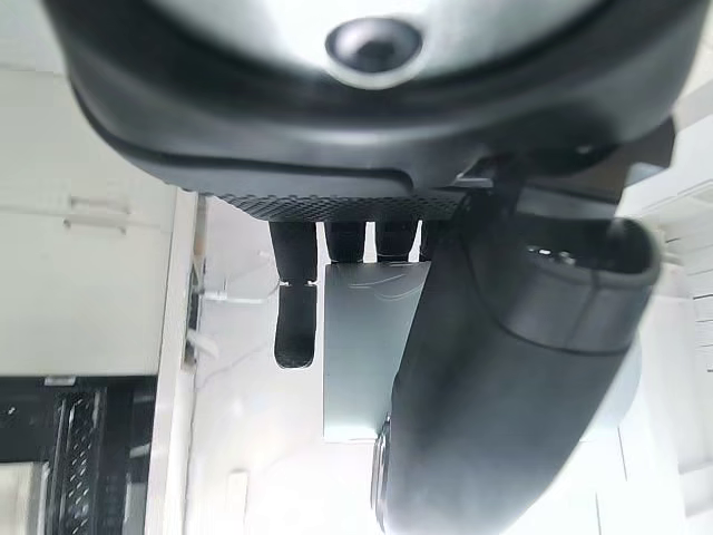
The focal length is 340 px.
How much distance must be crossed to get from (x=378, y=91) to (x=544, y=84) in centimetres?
2.2

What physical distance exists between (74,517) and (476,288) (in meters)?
1.02

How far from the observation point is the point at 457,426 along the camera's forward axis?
0.07 metres

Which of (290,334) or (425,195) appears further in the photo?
(290,334)

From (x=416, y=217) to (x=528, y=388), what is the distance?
68mm

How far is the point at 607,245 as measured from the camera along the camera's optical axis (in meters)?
0.05

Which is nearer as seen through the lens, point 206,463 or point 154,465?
point 154,465

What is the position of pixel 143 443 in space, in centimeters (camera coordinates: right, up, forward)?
(-51.5, -36.3, 75.6)

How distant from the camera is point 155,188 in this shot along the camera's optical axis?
0.88 m

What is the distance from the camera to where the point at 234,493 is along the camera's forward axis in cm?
122.6

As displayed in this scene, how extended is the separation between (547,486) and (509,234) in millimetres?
58

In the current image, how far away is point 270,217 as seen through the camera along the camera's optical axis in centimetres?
12.2

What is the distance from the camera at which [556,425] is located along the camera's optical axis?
65 millimetres

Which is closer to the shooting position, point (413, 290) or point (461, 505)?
point (461, 505)

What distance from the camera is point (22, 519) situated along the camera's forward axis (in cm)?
47.5

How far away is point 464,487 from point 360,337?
0.186 feet

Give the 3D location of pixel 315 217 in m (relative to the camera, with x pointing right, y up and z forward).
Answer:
(-0.023, 0.026, 0.139)

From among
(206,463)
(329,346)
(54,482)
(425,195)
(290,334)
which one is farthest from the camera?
(206,463)

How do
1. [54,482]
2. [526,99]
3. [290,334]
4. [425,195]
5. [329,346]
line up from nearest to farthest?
[526,99], [425,195], [329,346], [290,334], [54,482]

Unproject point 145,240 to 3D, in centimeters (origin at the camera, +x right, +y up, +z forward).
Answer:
(-57.0, 10.5, 84.6)

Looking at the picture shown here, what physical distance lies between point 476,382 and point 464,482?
2.7cm

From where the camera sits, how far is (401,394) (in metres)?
0.09

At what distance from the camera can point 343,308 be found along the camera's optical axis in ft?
0.41
